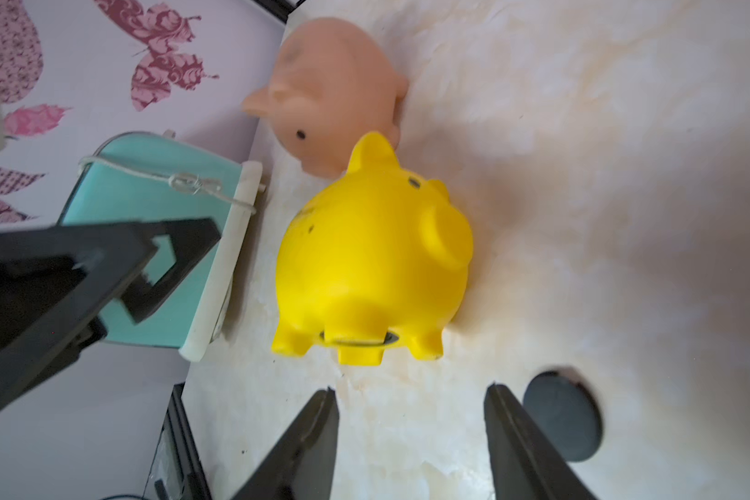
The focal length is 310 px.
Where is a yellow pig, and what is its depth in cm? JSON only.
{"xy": [377, 243], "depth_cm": 14.0}
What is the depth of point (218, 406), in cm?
43.7
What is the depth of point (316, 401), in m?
0.09
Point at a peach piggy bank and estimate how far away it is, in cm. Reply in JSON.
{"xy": [334, 90], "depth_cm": 23.3}
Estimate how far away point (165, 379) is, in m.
0.58
